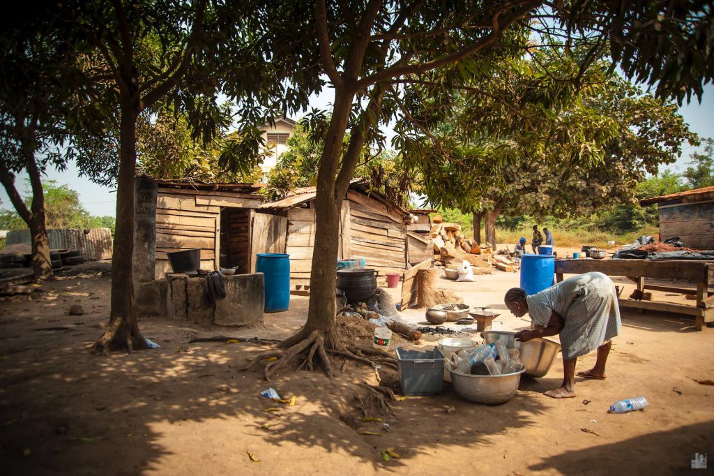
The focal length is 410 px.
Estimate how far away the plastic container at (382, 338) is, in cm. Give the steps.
Opposite edges: (383, 326), (383, 350)
Actual size ≈ 33.2 cm
Apparent size = 350 - 326 = 24 px
Distance = focal length × actual size / apparent size = 410 × 33.2 / 24 = 567.2 cm
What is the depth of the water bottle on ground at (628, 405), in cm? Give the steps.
Opposite edges: (608, 408), (647, 401)
Actual size ≈ 38.1 cm
Apparent size = √((647 - 608)² + (408 - 401)²) = 40 px
Distance = focal length × actual size / apparent size = 410 × 38.1 / 40 = 390.5 cm
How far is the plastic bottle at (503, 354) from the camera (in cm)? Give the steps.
Opposite edges: (497, 340), (507, 364)
Actual size ≈ 26.7 cm
Apparent size = √((507 - 497)² + (364 - 340)²) = 26 px
Distance = focal length × actual size / apparent size = 410 × 26.7 / 26 = 421.0 cm
